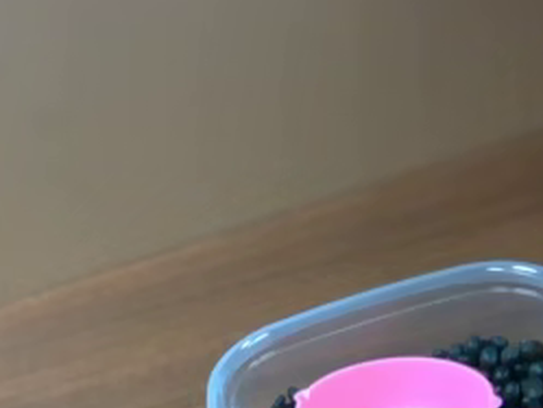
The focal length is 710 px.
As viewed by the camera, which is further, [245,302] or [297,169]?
[297,169]

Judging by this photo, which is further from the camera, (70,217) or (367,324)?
(70,217)

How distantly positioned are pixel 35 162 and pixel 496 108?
38.8 centimetres

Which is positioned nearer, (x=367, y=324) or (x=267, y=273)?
(x=367, y=324)

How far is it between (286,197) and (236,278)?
110mm

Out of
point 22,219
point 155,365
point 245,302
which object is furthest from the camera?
point 22,219

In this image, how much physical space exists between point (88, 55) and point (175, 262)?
185mm

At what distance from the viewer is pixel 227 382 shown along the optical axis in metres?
0.305

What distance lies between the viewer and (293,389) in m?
0.332

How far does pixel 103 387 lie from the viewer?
45.9cm

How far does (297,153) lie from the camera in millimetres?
616

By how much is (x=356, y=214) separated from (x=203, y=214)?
0.433 feet

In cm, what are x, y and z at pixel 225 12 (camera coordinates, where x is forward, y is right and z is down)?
(56.7, -3.8, -14.8)

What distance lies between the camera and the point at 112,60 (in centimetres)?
56.6

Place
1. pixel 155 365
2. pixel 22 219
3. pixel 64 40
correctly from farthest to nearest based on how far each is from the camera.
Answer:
pixel 22 219, pixel 64 40, pixel 155 365

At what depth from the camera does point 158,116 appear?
1.930ft

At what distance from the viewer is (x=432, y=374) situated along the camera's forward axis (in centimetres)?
29.9

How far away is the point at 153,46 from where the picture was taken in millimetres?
568

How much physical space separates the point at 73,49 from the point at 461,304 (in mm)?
373

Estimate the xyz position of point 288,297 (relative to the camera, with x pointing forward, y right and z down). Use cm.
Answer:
(50.1, 1.1, 6.7)

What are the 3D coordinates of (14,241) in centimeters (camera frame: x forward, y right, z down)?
(60.8, -23.0, 3.3)

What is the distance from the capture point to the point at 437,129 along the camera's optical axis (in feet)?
2.055

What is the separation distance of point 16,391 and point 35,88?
243 millimetres
